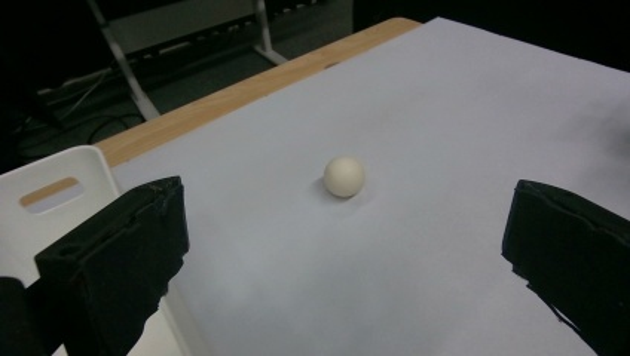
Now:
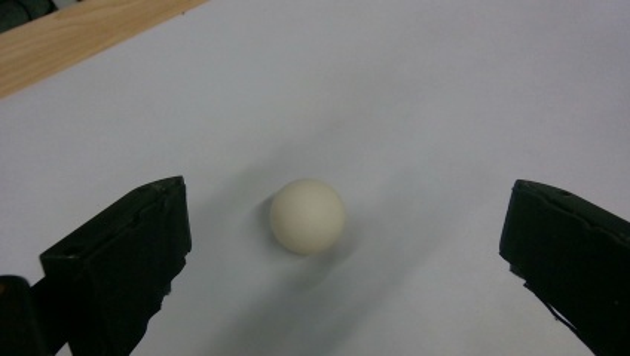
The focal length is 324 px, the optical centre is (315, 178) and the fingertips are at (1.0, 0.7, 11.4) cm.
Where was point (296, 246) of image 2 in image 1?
[335, 190]
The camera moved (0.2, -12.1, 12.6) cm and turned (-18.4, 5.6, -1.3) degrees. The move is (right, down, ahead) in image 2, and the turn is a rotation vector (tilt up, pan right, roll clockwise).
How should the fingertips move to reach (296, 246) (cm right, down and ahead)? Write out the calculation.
Match in image 1: (335, 190)
Lens distortion: small
With the camera's turn undone = (335, 190) rotated by (18.4, -5.6, 1.3) degrees = (304, 83)
Parallax in y = 83 − 246 = -163 px
Pixels from centre = 83 − 178 = -95 px
Depth = (focal length × move down − pixels from centre × move ahead) ÷ parallax = (324 × (-12.1) − (-95) × 12.6) ÷ (-163) = (-3920.4 − (-1197)) ÷ (-163) = -2723.4 ÷ (-163) = 16.7 cm
Right of the camera = (x − centre x) × depth ÷ focal length = (296 − 315) × 16.7 ÷ 324 = -1.0 cm
Down from the camera = (y − centre y) × depth ÷ focal length = (246 − 178) × 16.7 ÷ 324 = 3.5 cm
From the fingertips = (right, down, depth) − fingertips = (-1.0, 3.5, 16.7) − (1.0, 0.7, 11.4) = (-2.0, 2.8, 5.3) cm
Would the fingertips close on that exact spot? no
